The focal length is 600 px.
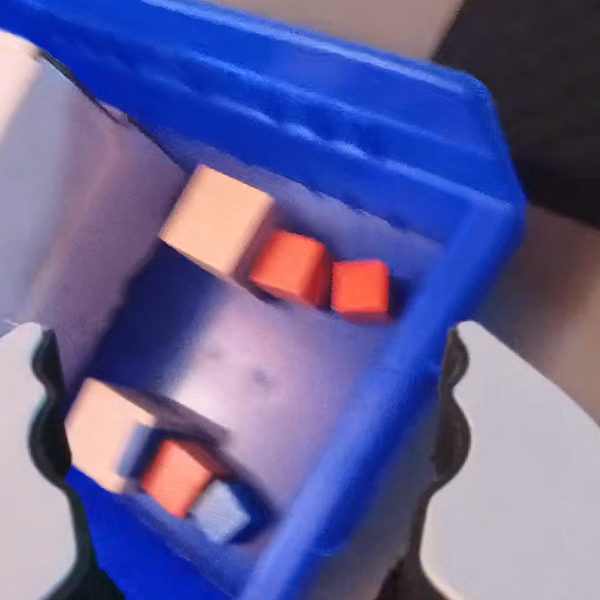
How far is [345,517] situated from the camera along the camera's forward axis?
8.53 inches

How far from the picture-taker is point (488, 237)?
21.6 cm

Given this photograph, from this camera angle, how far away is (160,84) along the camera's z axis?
0.30 m

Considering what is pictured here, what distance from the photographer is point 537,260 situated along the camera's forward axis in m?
0.26

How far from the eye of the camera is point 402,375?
212 millimetres

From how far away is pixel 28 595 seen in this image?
63 mm

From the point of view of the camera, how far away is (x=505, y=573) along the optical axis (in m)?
0.07

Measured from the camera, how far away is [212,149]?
33.2 cm

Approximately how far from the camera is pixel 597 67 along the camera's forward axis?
10.08 inches
